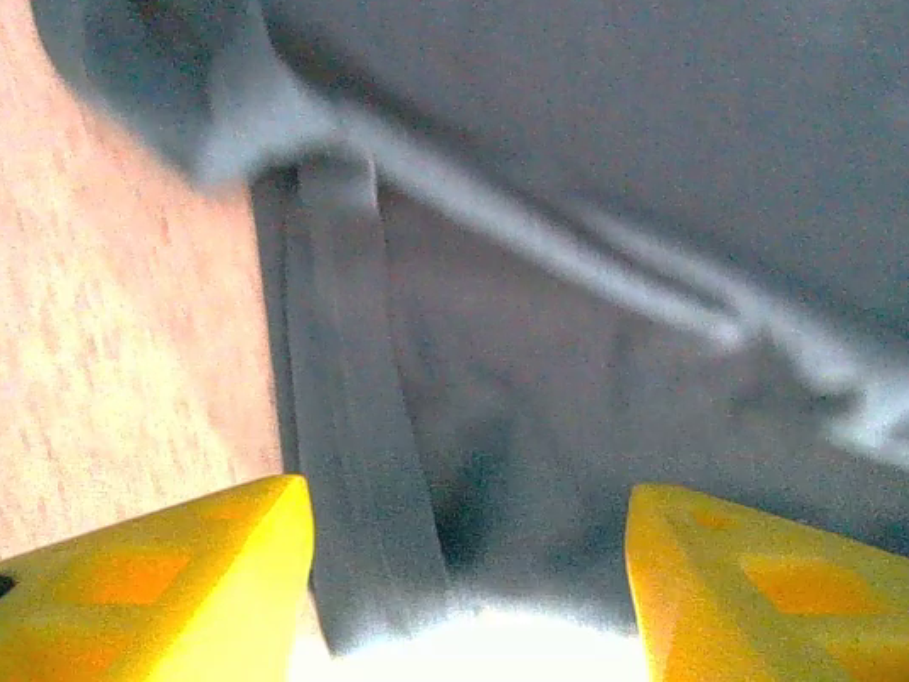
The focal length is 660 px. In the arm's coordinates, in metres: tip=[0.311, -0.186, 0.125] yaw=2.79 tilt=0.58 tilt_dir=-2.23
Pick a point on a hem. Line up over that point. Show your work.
Hem: at (332, 378)
Going straight down, the gripper lands at: (397, 410)
Error right in the image ≈ -0.020 m
Error up in the image ≈ 0.010 m
Image right, in the arm's axes = (cos(yaw), sin(yaw)) = (cos(2.79), sin(2.79)) = (-0.939, 0.344)
Image up, in the arm's axes = (-sin(yaw), cos(yaw)) = (-0.344, -0.939)
Move = error right × image right + error up × image up = -0.020 × (-0.939, 0.344) + 0.010 × (-0.344, -0.939) = (0.015, -0.016) m
Goal = tip + move = (0.311, -0.186) + (0.015, -0.016) = (0.326, -0.202) m
Length of the move = √(0.015² + (-0.016)²) = 0.022 m
Lined up before the move (within 0.02 m)? 0.022 ≥ 0.02, so no
